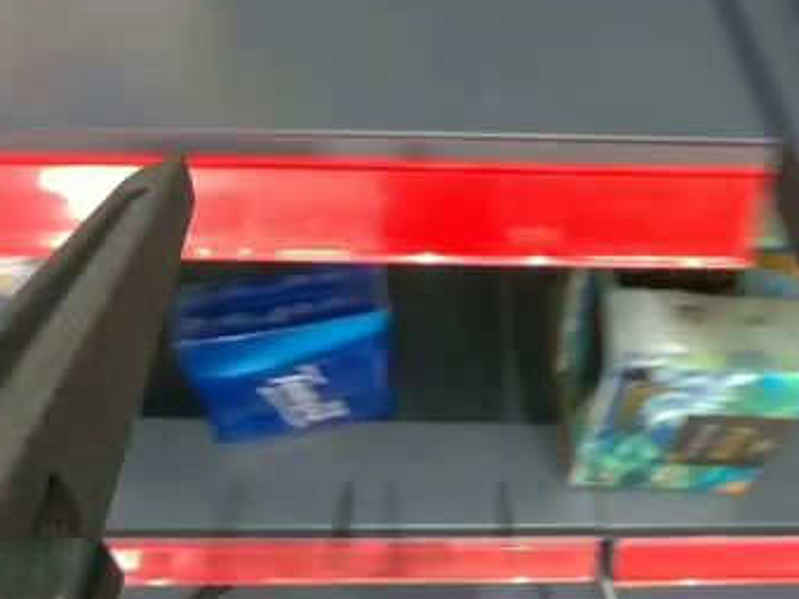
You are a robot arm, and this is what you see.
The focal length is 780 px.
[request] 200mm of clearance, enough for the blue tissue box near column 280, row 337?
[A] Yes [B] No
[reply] A
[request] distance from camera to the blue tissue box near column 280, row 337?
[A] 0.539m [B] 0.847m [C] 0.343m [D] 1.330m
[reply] A
